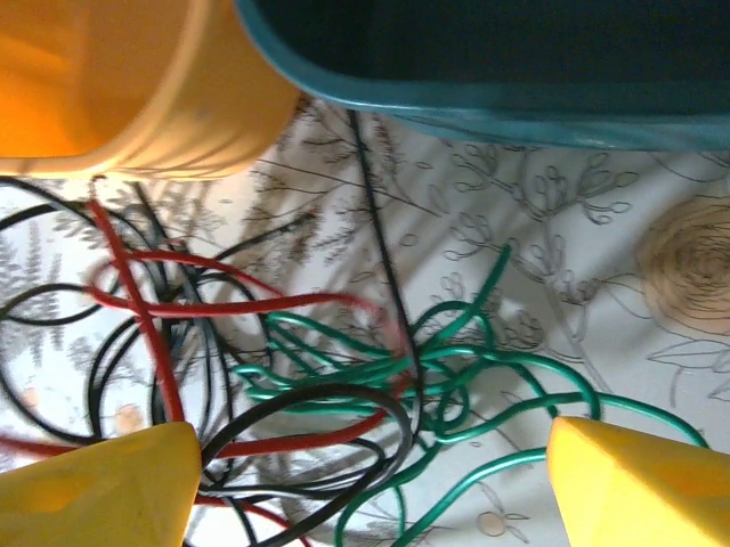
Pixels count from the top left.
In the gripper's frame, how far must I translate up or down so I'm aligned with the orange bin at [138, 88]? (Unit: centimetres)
Move 6.3 cm up.

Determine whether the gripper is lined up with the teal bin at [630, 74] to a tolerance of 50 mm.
no

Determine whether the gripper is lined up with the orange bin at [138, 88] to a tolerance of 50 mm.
no

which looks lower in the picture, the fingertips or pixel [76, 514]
Pixel [76, 514] is lower in the picture.

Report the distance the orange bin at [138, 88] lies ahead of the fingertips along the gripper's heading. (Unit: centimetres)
Roughly 15.3 cm ahead of the tips.

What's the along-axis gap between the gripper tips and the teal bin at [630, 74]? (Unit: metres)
Around 0.069 m forward.

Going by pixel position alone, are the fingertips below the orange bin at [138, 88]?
Yes.

